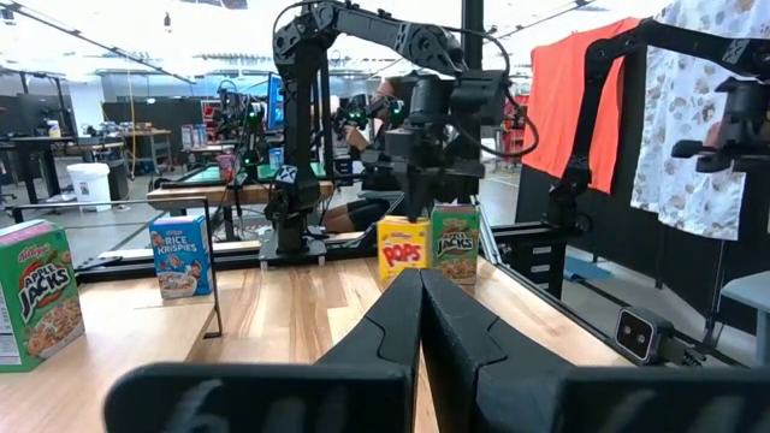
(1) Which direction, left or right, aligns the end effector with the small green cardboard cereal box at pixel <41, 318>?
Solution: Left.
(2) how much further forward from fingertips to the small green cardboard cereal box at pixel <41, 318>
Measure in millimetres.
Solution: 214 millimetres.
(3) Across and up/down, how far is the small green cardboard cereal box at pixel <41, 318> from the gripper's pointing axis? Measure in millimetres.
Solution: 339 millimetres left / 157 millimetres down.
